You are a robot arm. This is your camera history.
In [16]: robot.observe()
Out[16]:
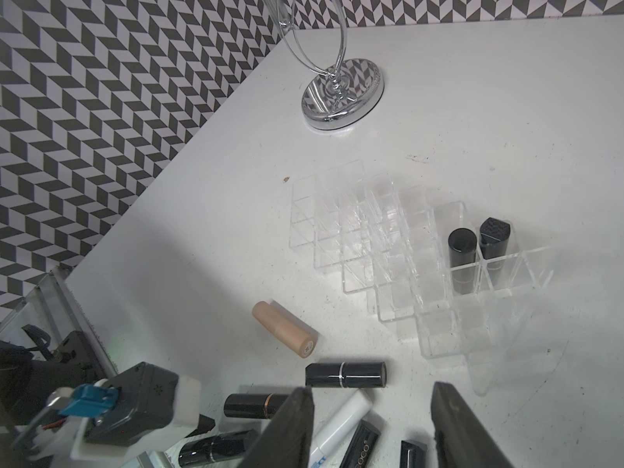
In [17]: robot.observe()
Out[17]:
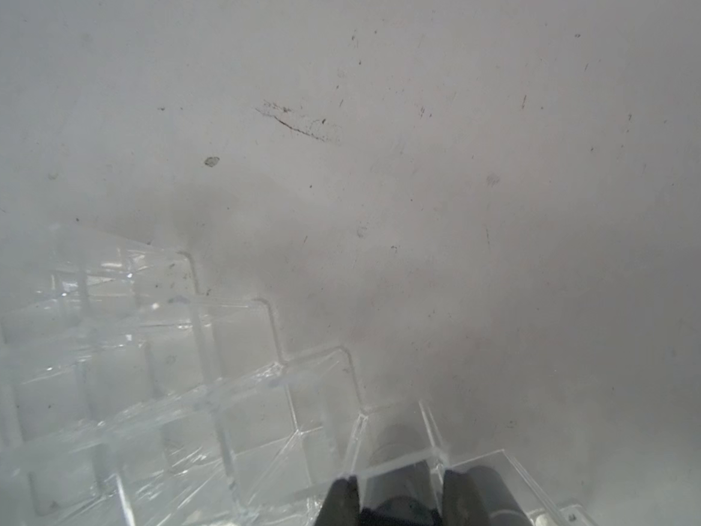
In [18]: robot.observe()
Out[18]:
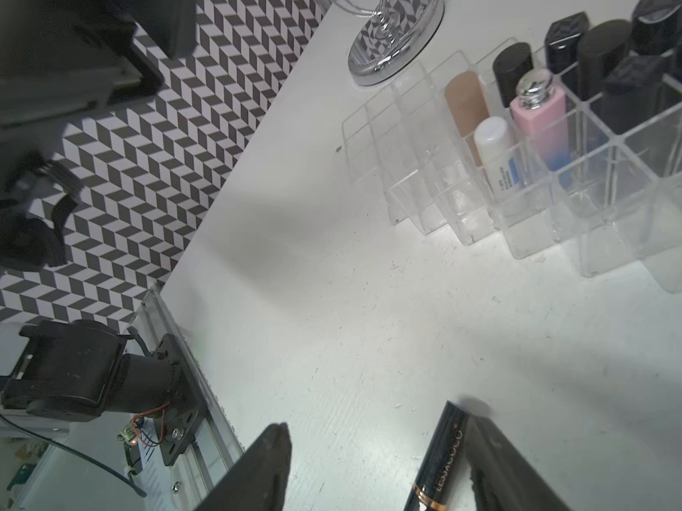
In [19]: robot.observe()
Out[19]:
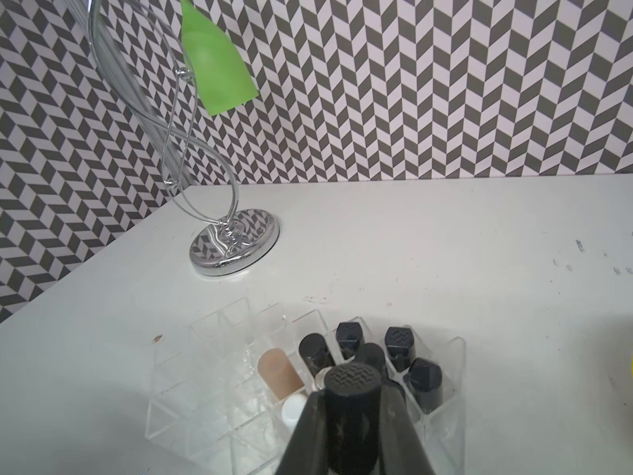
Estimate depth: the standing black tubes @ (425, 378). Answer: 0.154 m.
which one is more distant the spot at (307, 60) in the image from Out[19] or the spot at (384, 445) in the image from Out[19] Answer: The spot at (307, 60) in the image from Out[19].
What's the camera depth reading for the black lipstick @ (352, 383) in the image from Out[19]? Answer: 0.084 m.
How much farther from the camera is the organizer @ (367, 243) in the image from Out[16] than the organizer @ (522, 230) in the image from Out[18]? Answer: 0.111 m.
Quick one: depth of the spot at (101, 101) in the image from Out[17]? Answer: 0.195 m.
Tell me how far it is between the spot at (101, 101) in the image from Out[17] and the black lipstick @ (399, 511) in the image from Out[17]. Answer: 0.204 m.
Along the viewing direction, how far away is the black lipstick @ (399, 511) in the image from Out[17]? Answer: 0.091 m.
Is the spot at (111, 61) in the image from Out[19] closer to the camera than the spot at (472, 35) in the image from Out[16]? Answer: No.
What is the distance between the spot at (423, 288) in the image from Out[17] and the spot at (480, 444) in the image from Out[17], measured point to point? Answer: 0.065 m.
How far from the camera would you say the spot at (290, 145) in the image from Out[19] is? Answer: 0.585 m.
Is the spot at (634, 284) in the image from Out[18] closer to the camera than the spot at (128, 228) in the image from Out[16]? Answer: Yes.
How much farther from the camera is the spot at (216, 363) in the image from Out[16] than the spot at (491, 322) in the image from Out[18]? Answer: 0.132 m.
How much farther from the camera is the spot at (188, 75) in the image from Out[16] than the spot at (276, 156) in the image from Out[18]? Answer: 0.131 m.
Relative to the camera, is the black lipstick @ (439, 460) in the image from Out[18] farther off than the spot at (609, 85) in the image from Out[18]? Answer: Yes.
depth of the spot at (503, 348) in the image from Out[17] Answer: 0.171 m.
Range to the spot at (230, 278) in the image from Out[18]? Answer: 0.414 m.
